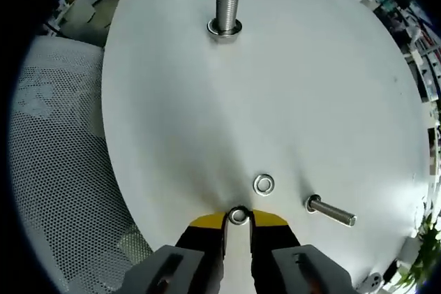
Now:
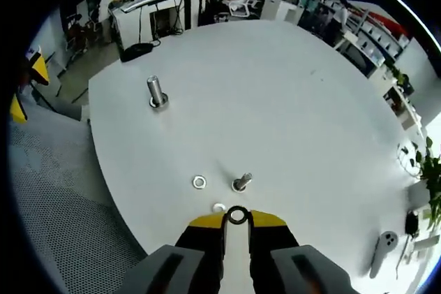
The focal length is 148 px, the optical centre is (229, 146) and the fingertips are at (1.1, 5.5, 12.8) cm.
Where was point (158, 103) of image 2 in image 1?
[224, 31]
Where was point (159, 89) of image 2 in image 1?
[234, 8]
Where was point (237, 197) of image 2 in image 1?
[302, 218]
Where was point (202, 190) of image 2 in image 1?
[265, 197]
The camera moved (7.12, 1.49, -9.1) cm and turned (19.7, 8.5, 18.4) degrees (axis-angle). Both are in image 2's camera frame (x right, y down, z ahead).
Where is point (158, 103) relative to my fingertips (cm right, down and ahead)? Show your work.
Match in image 1: (224, 31)
Lens distortion: too large to triangulate
Estimated depth ≈ 23.2 cm
Right of the camera ≈ -12.6 cm
Down from the camera ≈ -7.6 cm
Offset = (right, down, depth) - fingertips = (-12.6, -7.6, 23.2) - (1.1, 5.5, 12.8) = (-13.7, -13.1, 10.4) cm
Between the fingers? no
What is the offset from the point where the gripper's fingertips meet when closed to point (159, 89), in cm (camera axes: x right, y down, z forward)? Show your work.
Match in image 1: (234, 8)
Lens distortion: too large to triangulate
Estimated depth ≈ 21.0 cm
Right of the camera ≈ -11.6 cm
Down from the camera ≈ -9.5 cm
Offset = (right, down, depth) - fingertips = (-11.6, -9.5, 21.0) - (1.1, 5.5, 12.8) = (-12.7, -15.0, 8.2) cm
Between the fingers? no
